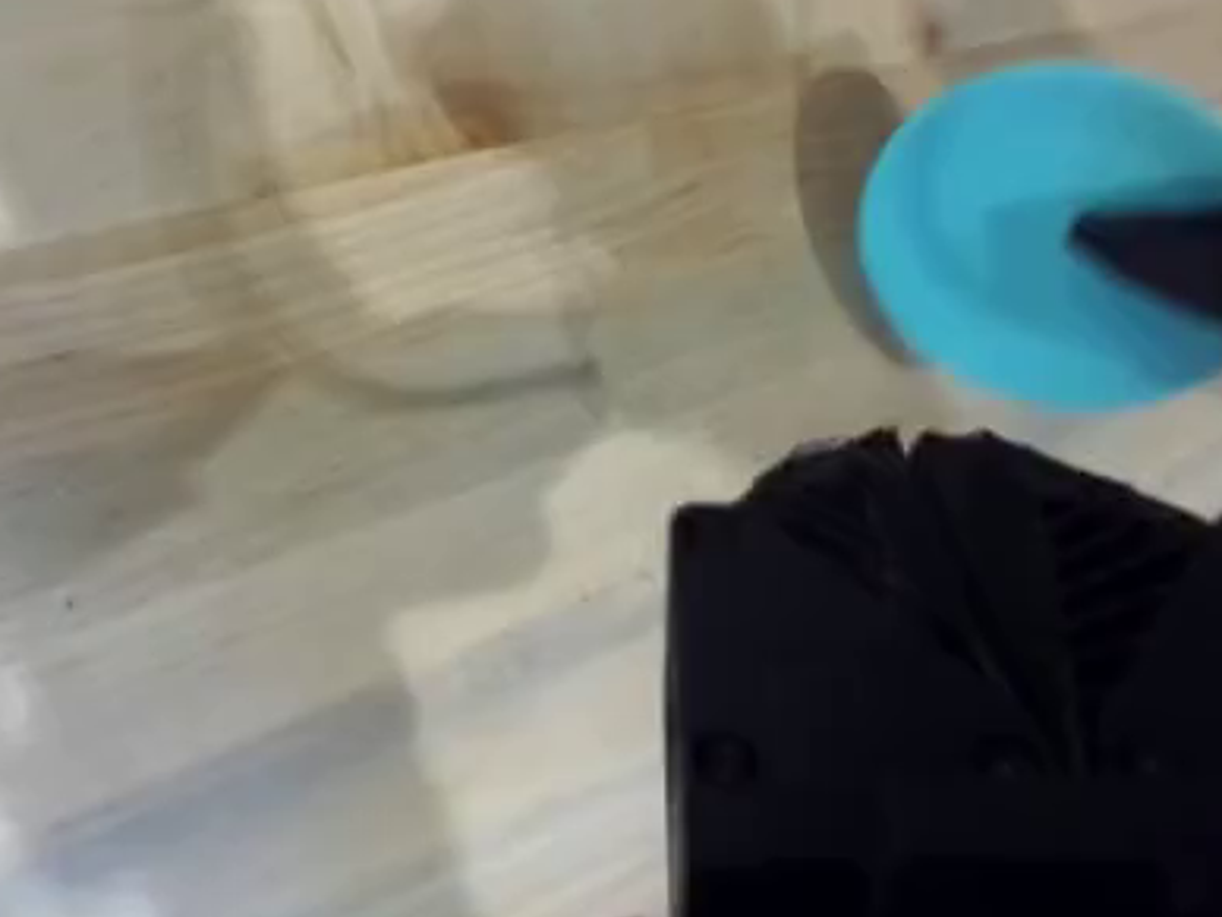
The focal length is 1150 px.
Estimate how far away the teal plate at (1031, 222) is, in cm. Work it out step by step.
Real span ~ 9.6 cm
Edges: (1022, 398), (1094, 66)
Span in the image = sqrt((1094 - 1022)**2 + (398 - 66)**2) = 340 px
Depth = focal length * real span / span in the image = 1150 * 9.6 / 340 = 32.5 cm
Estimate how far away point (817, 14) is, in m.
0.365
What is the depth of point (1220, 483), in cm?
52.2
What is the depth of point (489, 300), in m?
0.322
